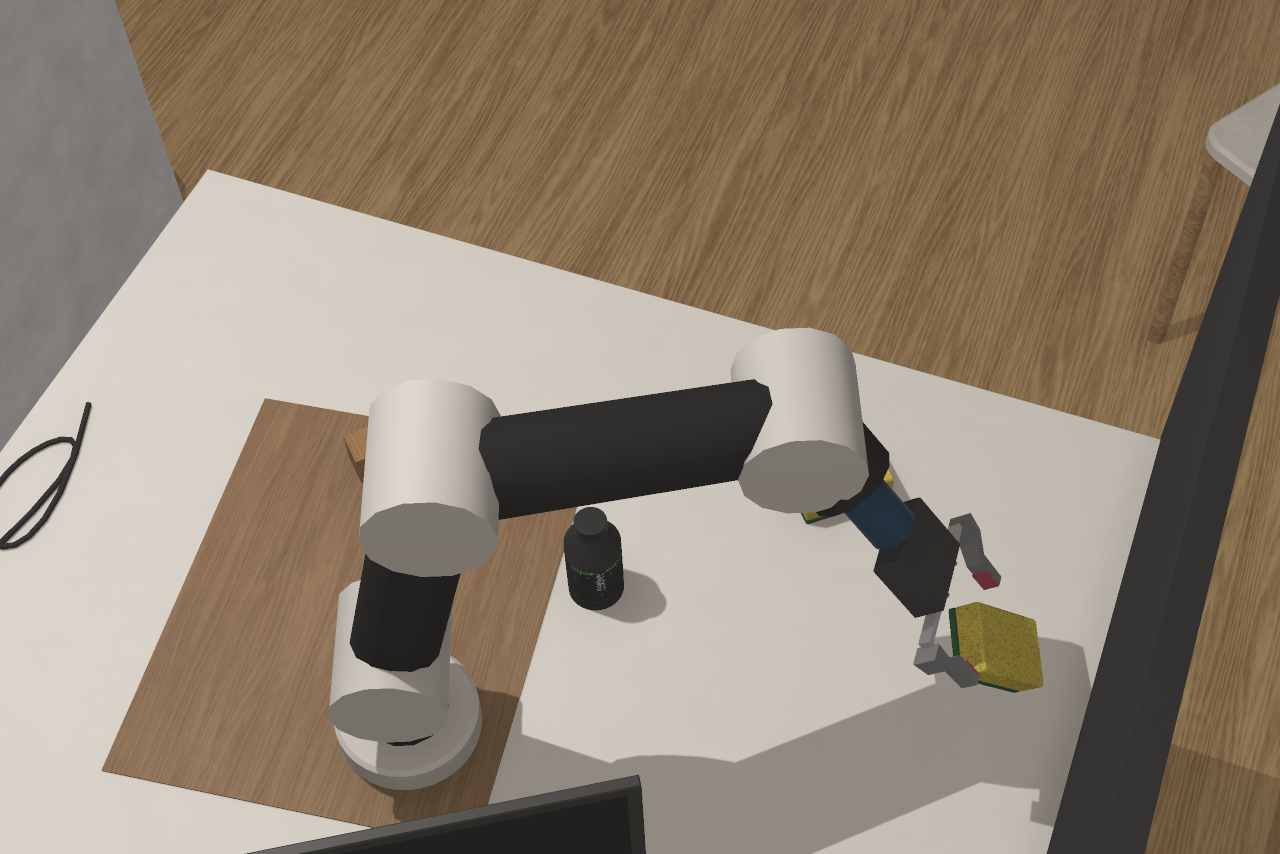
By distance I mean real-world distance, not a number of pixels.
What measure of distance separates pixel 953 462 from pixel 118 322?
2.890ft

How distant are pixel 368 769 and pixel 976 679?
1.714 feet

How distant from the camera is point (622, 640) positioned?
1.635m

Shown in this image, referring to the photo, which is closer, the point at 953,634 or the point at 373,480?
the point at 373,480

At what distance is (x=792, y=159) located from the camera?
319.5 cm

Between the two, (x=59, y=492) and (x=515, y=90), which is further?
(x=515, y=90)

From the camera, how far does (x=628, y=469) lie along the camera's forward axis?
1285mm

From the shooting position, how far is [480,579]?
167.5cm

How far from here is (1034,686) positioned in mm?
1491

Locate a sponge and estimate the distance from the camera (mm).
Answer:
[997, 646], 1457 mm

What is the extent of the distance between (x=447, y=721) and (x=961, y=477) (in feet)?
1.818

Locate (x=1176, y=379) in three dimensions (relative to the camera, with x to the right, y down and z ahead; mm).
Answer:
(870, -77, 2880)

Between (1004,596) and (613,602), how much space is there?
36.3 centimetres

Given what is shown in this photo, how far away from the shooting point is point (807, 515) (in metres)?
1.691

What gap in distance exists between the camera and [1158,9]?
3.402m

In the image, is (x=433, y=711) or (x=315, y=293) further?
(x=315, y=293)

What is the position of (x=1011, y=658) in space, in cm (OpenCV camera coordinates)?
(30.7, 19.1, 146.8)

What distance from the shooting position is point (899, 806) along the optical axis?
153.1cm
